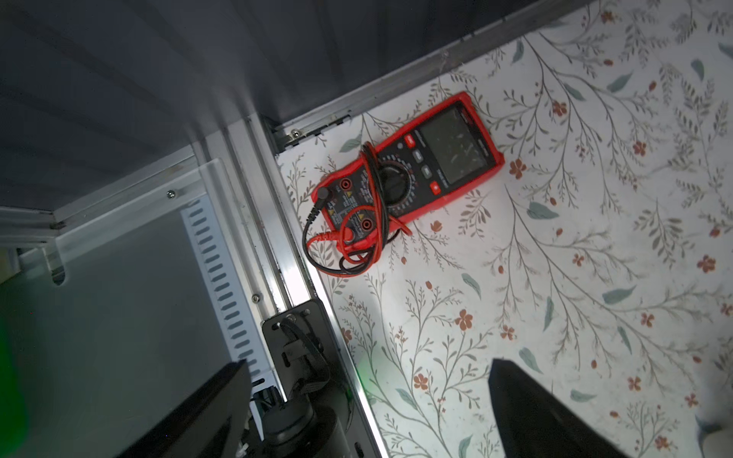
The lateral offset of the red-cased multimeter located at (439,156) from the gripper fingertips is 0.067m to the right.
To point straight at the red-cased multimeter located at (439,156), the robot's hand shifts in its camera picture up.
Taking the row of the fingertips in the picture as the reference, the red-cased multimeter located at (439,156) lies above it.
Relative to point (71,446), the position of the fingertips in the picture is higher.
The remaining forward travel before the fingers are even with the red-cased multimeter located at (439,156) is 0.176m.
